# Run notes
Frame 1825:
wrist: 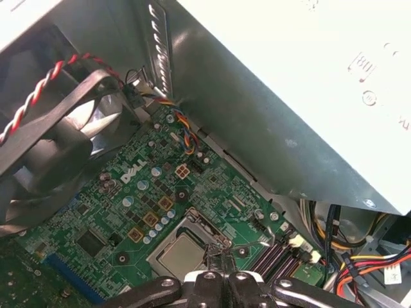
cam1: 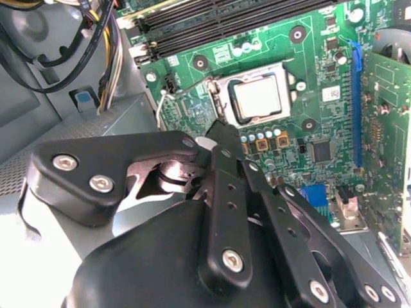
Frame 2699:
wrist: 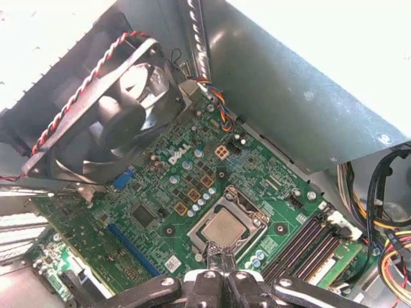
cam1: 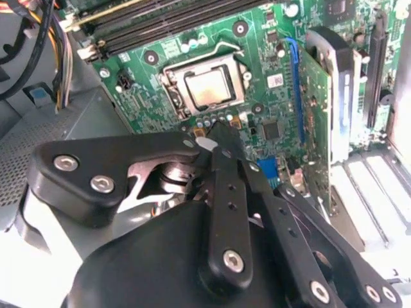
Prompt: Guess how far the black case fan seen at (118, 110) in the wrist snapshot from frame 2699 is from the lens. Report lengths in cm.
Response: 15.4

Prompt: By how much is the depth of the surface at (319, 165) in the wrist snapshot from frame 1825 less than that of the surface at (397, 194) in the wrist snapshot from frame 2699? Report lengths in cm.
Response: 13.0

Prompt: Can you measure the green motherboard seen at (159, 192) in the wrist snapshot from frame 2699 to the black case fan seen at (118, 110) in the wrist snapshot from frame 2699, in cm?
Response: 12.5

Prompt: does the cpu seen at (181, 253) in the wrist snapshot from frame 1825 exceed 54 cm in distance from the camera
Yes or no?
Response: No.

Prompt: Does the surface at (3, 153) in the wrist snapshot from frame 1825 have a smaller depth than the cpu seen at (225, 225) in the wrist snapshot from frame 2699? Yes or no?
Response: Yes.

